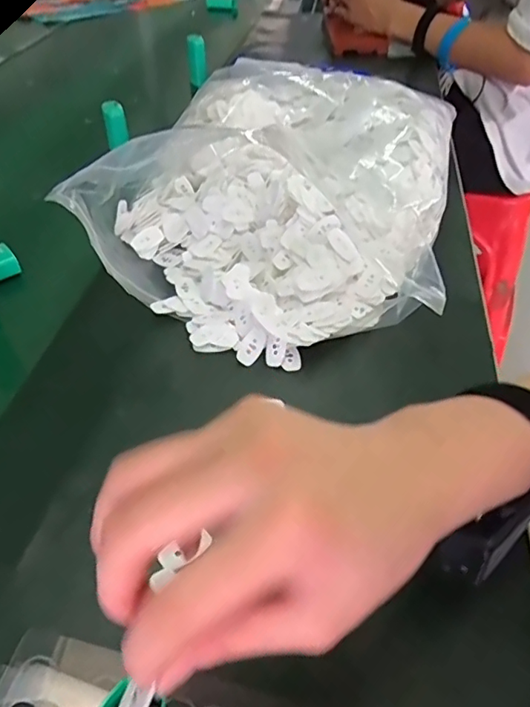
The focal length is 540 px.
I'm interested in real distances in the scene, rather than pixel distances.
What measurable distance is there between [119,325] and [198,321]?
0.06 meters

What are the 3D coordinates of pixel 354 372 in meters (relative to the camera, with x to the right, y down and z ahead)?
(0.069, 0.015, 0.418)

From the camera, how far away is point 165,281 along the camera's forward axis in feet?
1.52

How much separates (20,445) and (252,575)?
10.41 inches

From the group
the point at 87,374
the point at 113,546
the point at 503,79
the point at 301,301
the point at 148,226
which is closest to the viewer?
the point at 113,546

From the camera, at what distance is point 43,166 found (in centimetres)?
61.0

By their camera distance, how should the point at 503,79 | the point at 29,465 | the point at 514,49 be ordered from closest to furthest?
the point at 29,465 < the point at 514,49 < the point at 503,79

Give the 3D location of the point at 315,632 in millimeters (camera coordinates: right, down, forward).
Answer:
(16, 88, 171)

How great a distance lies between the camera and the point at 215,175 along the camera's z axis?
531 millimetres

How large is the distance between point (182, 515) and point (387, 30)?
1.01m

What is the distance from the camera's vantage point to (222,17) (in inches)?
46.75

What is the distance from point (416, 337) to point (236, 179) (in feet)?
0.75

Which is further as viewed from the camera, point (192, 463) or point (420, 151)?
point (420, 151)

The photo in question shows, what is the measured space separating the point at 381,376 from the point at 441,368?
0.05m

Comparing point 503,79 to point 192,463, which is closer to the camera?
point 192,463

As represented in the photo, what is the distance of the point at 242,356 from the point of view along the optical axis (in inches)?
16.35

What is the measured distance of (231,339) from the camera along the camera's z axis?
16.65 inches

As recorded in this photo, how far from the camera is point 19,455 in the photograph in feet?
1.19

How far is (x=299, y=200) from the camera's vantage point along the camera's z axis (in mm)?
477

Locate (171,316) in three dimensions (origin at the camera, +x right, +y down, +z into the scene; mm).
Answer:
(-75, -30, 437)

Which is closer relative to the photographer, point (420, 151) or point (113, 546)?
point (113, 546)

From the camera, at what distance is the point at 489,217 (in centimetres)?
109.8

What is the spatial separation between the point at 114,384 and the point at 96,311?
64mm
